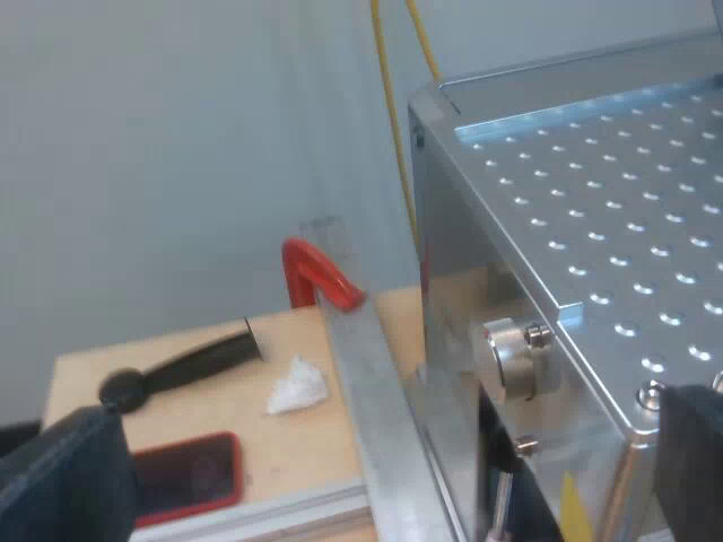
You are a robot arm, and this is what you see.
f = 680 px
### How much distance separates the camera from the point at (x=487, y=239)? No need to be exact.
33 centimetres.

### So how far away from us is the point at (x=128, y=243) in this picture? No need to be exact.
96 centimetres.

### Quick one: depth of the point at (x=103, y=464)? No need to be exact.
11 centimetres.

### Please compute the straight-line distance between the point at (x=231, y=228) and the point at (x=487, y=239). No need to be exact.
70 centimetres.

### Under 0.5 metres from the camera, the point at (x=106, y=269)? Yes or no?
No.

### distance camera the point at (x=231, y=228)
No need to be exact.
98 centimetres.

